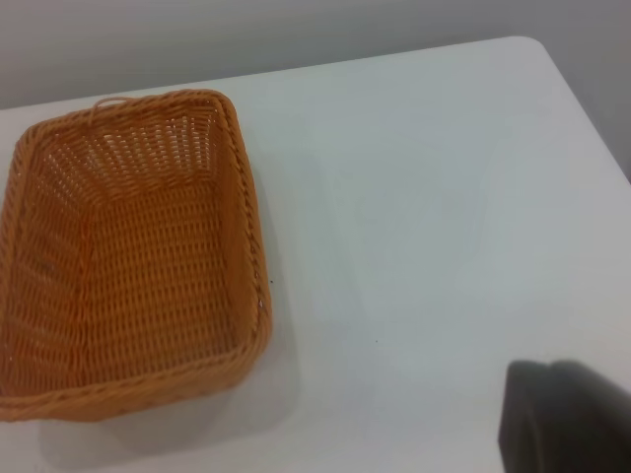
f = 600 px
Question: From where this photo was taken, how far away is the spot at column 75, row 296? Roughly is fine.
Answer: Roughly 0.50 meters

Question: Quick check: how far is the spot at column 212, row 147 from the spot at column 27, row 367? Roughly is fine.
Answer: Roughly 0.25 meters

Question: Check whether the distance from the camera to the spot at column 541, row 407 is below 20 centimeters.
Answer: Yes

